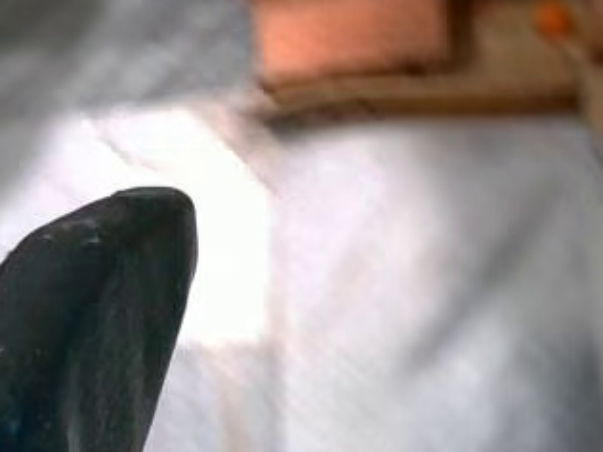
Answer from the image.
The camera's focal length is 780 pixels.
How far away from the viewer does point (270, 245) sit? I need it in centimeters. Tell me briefly. 82.1 cm or so.
Compute the depth of point (582, 107) in camera coordinates. I need it in centimeters. Tell me briefly. I'd say 78.6 cm.
Is point (52, 56) farther from the camera than point (367, 390)? yes
